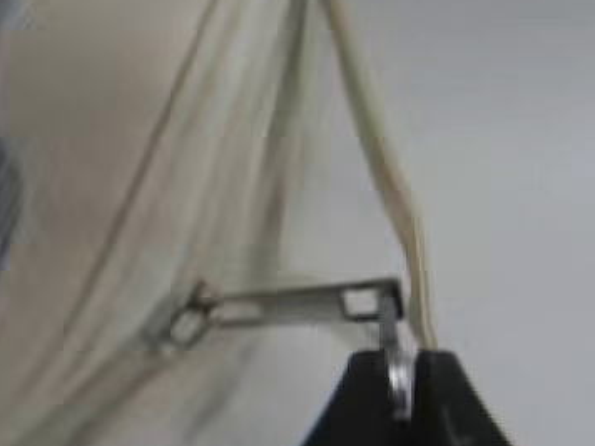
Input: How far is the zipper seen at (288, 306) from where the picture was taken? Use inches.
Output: 9.1 in
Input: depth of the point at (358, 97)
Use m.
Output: 0.247 m
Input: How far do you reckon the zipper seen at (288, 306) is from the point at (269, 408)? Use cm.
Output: 2.8 cm
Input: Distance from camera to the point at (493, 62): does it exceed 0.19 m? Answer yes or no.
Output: yes
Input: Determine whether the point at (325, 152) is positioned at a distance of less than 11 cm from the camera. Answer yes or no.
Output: no
